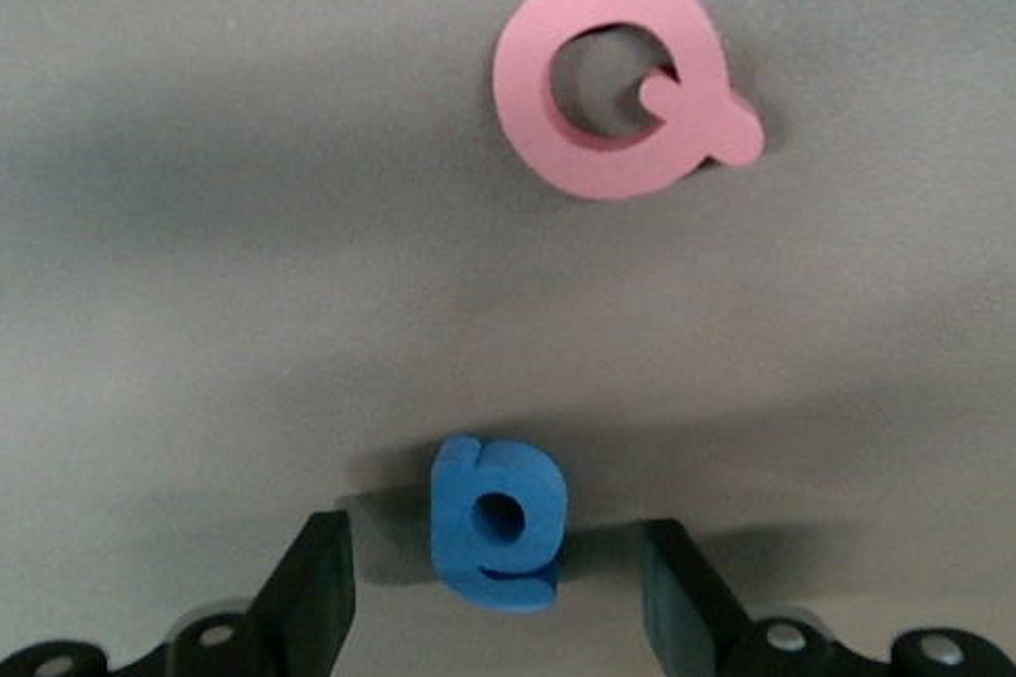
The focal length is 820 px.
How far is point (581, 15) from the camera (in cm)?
11.0
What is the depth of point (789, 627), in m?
0.11
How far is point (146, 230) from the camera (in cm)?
13.8
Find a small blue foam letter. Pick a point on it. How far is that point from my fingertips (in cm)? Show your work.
Where the fingertips would meet: at (499, 543), depth ≈ 16.4 cm
Small blue foam letter: at (499, 490), depth ≈ 13.8 cm
Ahead = object depth − fingertip depth = 13.8 − 16.4 = -2.6 cm
Right of the fingertips ≈ 0.2 cm
Down from the fingertips ≈ -1.8 cm
Distance = √(ahead² + right² + down²) = √((-2.6)² + 0.2² + (-1.8)²) = 3.2 cm
